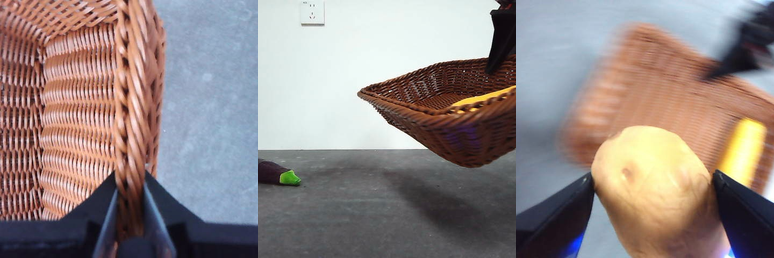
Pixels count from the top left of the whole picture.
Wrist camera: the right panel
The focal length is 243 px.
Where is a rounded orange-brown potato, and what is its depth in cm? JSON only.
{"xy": [656, 188], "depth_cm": 10.2}
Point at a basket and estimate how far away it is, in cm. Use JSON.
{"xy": [701, 121], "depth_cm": 39.8}
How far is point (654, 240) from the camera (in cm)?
10.4
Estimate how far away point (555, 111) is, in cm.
46.1
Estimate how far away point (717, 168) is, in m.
0.385
